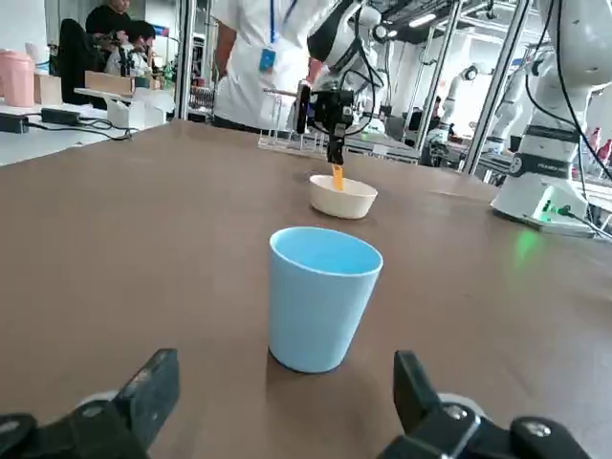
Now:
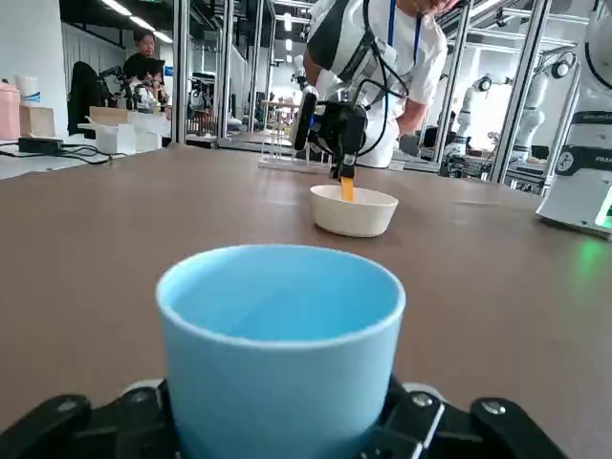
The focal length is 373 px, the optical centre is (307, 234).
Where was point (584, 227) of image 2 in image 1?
[525, 219]
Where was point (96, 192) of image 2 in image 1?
[132, 169]
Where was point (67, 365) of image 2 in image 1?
[177, 288]
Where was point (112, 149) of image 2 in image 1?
[124, 124]
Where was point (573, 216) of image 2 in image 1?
[517, 210]
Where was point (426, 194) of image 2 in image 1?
[402, 183]
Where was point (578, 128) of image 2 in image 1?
[526, 138]
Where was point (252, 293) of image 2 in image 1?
[299, 249]
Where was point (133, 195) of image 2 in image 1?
[163, 173]
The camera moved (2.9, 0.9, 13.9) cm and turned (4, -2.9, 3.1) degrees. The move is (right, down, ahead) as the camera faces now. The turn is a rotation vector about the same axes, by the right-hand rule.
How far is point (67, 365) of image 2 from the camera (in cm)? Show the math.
Same point in image 1: (177, 288)
Lens distortion: small
Corrected for the turn = (177, 288) rotated by (-4, 2.9, -3.1) degrees = (200, 320)
Shift in x = 200 - 67 = 133 px
Pixels from centre = 200 - 307 = -107 px
Depth = (focal length × move right - pixels from centre × move ahead) / shift = (373 × 2.9 - (-107) × 13.9) / 133 = (1081.7 - (-1487.3)) / 133 = 2569 / 133 = 19.3 cm
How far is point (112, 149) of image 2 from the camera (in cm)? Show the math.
Same point in image 1: (124, 124)
Lens distortion: small
Corrected for the turn = (124, 124) rotated by (-4, 2.9, -3.1) degrees = (145, 163)
Shift in x = 145 - 112 = 33 px
Pixels from centre = 145 - 307 = -162 px
Depth = (focal length × move right - pixels from centre × move ahead) / shift = (373 × 2.9 - (-162) × 13.9) / 33 = (1081.7 - (-2251.8)) / 33 = 3333.5 / 33 = 101.0 cm
